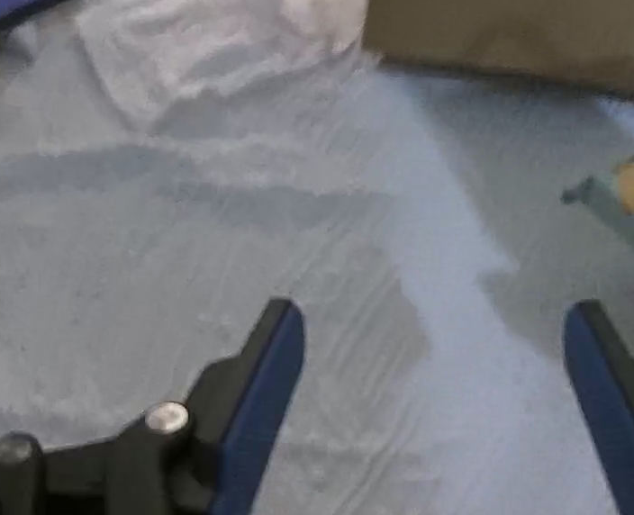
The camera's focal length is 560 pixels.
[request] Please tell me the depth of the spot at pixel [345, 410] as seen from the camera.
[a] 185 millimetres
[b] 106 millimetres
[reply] [a] 185 millimetres
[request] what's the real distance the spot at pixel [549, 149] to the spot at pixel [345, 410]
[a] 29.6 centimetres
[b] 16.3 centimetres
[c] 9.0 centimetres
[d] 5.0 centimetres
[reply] [b] 16.3 centimetres
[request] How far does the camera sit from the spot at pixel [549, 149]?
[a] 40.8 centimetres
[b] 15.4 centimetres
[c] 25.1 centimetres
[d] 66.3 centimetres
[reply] [c] 25.1 centimetres
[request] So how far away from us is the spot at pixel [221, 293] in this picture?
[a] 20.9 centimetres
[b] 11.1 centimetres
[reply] [a] 20.9 centimetres
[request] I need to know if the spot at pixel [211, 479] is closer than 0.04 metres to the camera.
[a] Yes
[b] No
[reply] [b] No
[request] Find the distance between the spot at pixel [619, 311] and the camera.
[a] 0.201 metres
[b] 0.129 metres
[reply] [a] 0.201 metres
